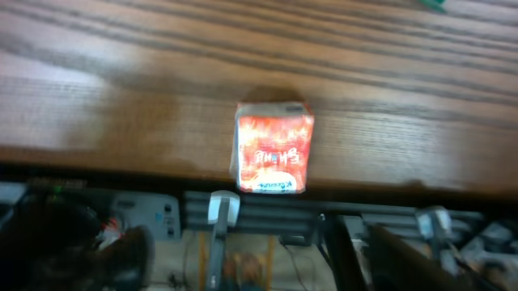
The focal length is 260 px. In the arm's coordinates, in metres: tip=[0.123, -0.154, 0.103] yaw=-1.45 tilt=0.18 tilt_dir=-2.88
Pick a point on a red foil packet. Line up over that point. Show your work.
Red foil packet: at (273, 124)
Where the gripper would land: (254, 93)
Gap right in the picture: about 0.013 m
Gap up in the picture: about -0.012 m
Picture right, in the arm's axes = (cos(yaw), sin(yaw)) = (cos(-1.45), sin(-1.45)) = (0.121, -0.993)
Picture up, in the arm's axes = (-sin(yaw), cos(yaw)) = (0.993, 0.121)
Move = gap right * picture right + gap up * picture up = 0.013 * (0.121, -0.993) + (-0.012) * (0.993, 0.121) = (-0.010, -0.014) m
New position = tip + move = (0.123, -0.154) + (-0.010, -0.014) = (0.113, -0.168) m
Length of the move = sqrt((-0.010)^2 + (-0.014)^2) = 0.017 m
Already lined up (within 0.02 m)? 0.017 < 0.02, so yes
